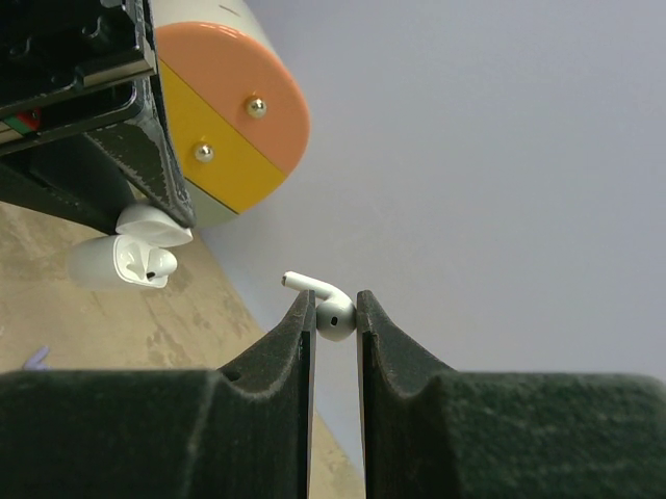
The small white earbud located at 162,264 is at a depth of 8 in.
